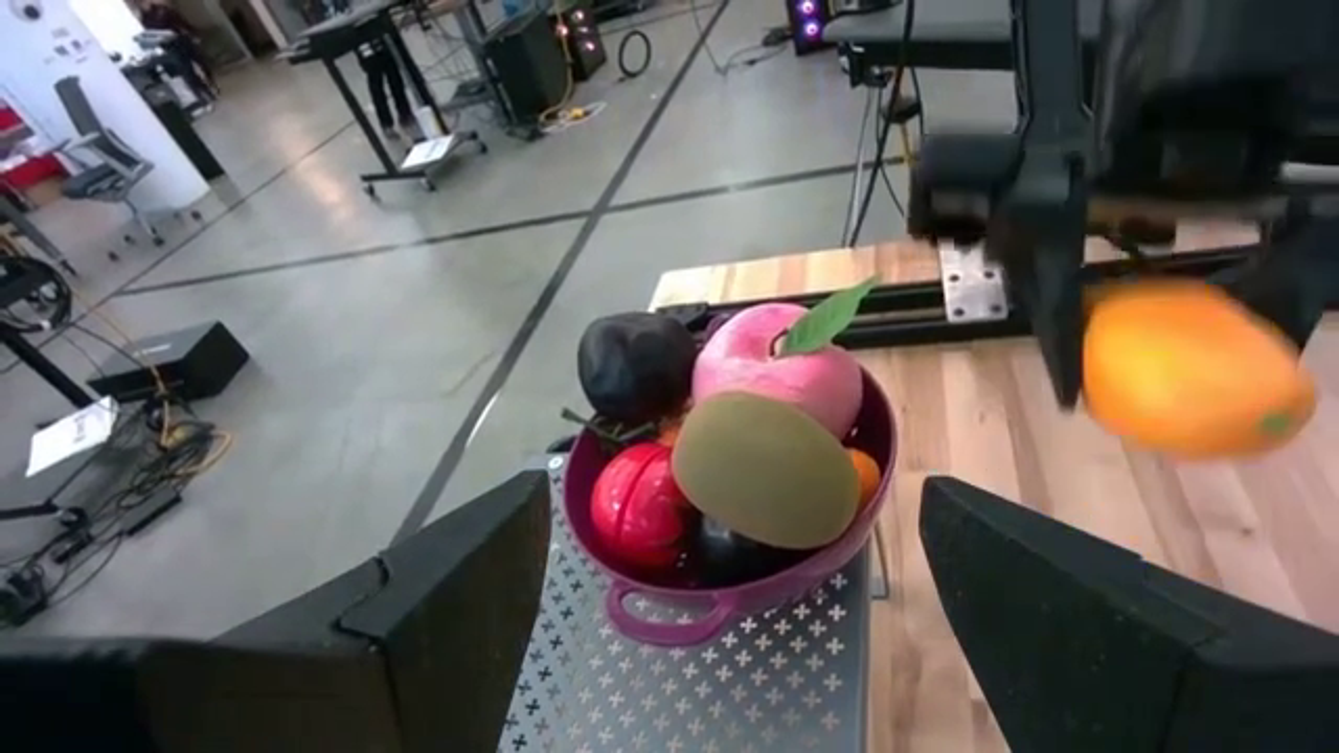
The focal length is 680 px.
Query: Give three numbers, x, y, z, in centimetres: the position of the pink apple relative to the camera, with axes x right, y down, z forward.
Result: (4.3, -0.7, 28.1)
